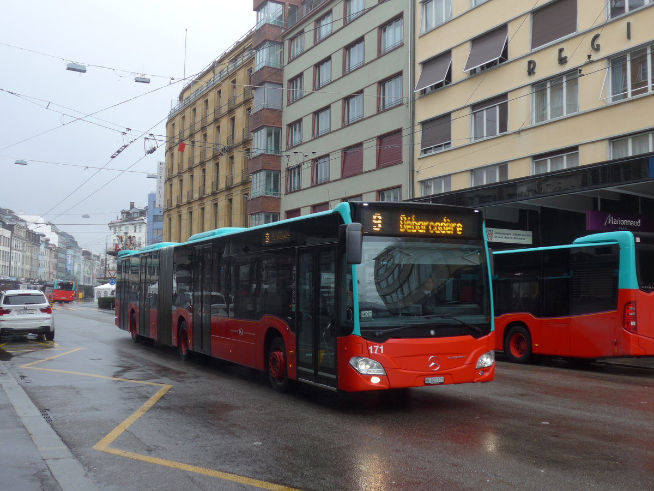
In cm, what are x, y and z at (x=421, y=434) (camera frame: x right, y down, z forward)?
(105, 210, 736)

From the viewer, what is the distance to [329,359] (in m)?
8.81

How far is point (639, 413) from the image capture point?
8.73 metres

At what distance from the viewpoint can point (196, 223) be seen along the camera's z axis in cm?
5359

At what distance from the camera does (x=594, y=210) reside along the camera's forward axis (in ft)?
65.8

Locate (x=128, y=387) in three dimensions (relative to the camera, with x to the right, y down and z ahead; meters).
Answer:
(-3.26, 2.34, 10.91)

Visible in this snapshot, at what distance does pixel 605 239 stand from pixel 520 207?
406 inches

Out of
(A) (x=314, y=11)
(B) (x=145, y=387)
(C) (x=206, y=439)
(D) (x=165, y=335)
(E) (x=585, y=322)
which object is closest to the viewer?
(C) (x=206, y=439)

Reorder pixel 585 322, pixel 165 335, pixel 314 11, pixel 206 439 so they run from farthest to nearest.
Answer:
pixel 314 11, pixel 165 335, pixel 585 322, pixel 206 439

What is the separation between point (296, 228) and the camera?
1001 centimetres

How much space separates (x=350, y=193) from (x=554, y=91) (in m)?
12.6

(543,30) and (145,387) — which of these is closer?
(145,387)

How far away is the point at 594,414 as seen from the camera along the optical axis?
8.59 metres

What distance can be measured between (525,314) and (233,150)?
33340 millimetres

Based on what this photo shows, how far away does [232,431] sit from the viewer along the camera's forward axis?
24.6ft

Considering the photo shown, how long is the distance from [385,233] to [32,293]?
16.0 m

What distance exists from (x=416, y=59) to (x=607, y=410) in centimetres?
2283

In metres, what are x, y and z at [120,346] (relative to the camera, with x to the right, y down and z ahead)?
(-6.04, 2.93, 19.33)

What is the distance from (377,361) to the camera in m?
8.23

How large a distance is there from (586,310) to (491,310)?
20.3ft

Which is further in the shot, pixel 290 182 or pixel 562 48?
pixel 290 182

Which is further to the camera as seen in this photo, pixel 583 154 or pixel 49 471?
pixel 583 154

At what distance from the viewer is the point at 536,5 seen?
2325cm
